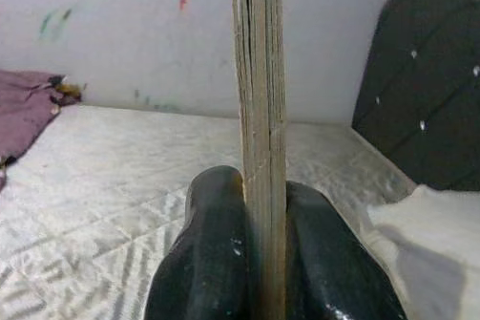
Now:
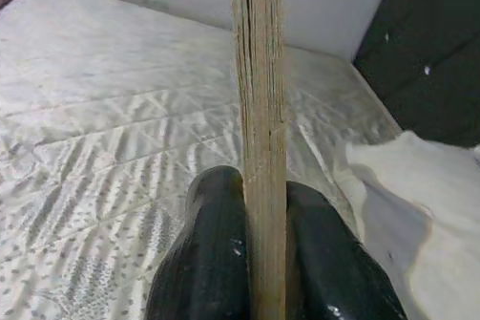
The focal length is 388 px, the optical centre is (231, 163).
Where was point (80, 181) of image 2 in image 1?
[139, 284]
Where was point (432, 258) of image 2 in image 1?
[475, 303]
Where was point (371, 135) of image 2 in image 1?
[386, 192]
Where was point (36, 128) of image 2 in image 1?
[90, 241]
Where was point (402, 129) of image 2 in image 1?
[416, 183]
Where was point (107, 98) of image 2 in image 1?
[144, 202]
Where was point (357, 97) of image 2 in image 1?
[364, 159]
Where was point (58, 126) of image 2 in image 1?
[108, 236]
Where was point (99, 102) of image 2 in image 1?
[138, 207]
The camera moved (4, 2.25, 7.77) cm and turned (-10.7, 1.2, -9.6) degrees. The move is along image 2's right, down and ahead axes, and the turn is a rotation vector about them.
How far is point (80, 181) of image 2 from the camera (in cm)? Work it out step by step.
In image 1: (139, 284)
Lens distortion: small
Corrected for the turn = (139, 284) rotated by (10.7, -1.2, 9.6) degrees = (121, 192)
Shift in x = 121 − 80 = 41 px
Pixels from centre = 121 − 231 = -110 px
Depth = (focal length × move right − pixels from centre × move ahead) / shift = (388 × 4 − (-110) × 7.77) / 41 = (1552 − (-854.7)) / 41 = 2406.7 / 41 = 58.7 cm
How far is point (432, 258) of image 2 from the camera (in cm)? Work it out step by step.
In image 1: (475, 303)
Lens distortion: small
Corrected for the turn = (475, 303) rotated by (10.7, -1.2, 9.6) degrees = (432, 259)
Shift in y = 259 − 258 = 1 px, too small to triangulate
Depth ≈ 50.5 cm
